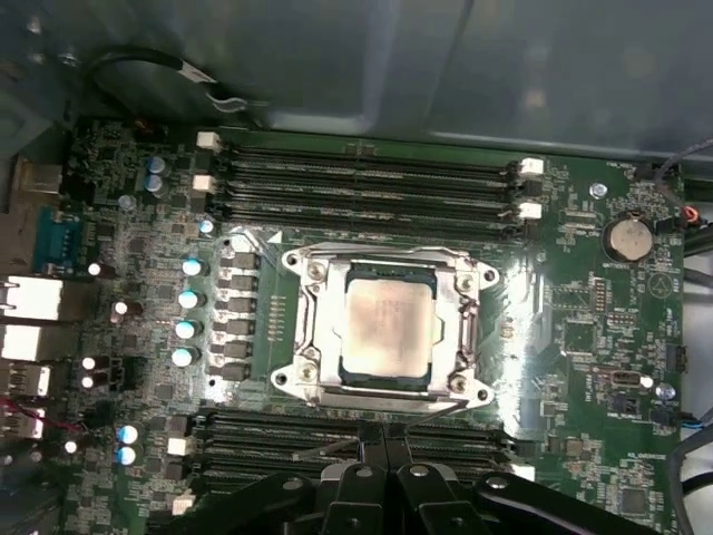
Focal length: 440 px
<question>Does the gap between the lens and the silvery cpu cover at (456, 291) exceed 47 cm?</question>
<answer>No.</answer>
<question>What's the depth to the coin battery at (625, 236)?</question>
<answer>About 20.9 cm.</answer>
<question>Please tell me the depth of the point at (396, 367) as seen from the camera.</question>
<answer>About 19.9 cm.</answer>
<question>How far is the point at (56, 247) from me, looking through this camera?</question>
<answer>About 19.9 cm.</answer>
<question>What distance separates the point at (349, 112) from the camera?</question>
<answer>About 20.2 cm.</answer>
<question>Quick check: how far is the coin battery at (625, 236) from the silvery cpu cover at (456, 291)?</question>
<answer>About 8.6 cm.</answer>
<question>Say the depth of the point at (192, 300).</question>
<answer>About 20.0 cm.</answer>
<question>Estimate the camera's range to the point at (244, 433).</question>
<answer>About 20.2 cm.</answer>
